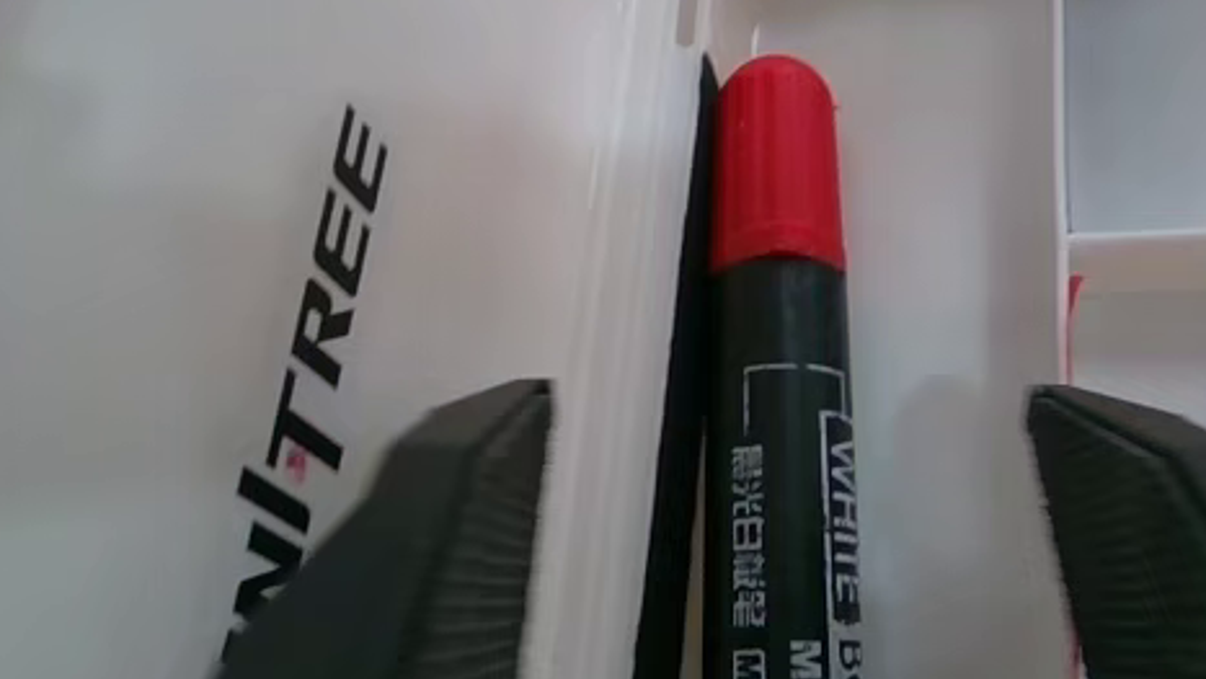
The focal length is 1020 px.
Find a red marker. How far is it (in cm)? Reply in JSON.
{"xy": [778, 569], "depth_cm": 12.1}
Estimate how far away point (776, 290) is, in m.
0.13
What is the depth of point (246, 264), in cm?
8.3
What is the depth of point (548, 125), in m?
0.12
